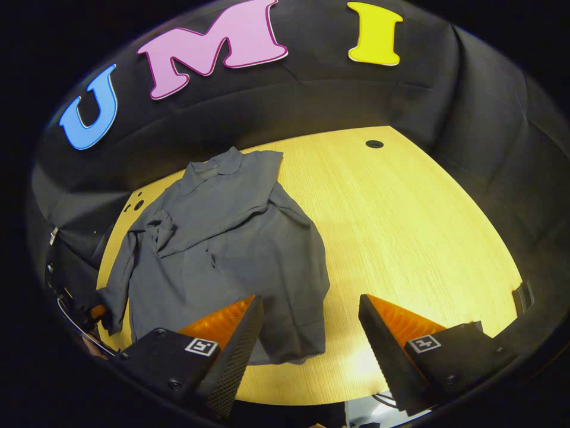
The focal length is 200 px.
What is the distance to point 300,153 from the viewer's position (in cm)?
53.1

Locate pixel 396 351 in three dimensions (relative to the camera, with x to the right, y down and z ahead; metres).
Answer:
(0.051, 0.075, 0.056)

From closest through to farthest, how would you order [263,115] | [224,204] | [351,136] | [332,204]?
[332,204]
[224,204]
[263,115]
[351,136]

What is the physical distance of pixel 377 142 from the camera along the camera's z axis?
1.635 feet

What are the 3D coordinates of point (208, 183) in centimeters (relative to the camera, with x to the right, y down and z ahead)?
(-21.6, -9.6, 50.5)

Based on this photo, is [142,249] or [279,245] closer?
[279,245]

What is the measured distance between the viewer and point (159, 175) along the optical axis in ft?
2.004

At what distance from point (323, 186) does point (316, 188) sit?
15 mm

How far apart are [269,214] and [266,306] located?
0.193 meters

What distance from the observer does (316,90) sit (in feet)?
1.355

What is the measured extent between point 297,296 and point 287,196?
0.727 feet

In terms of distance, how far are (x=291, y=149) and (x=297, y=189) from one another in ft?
0.692

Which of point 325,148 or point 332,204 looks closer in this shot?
point 332,204

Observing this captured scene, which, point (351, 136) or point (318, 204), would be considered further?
point (351, 136)

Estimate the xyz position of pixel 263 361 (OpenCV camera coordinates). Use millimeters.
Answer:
(-37, 220, 180)

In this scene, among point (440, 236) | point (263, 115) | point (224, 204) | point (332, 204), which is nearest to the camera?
point (440, 236)

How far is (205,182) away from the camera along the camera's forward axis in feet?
1.702

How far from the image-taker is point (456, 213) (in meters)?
0.274

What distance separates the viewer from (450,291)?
0.187 metres

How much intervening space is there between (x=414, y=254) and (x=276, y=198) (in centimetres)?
28.3

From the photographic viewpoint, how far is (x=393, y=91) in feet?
1.330

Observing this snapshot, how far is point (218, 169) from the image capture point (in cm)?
54.6

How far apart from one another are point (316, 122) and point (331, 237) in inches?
16.88
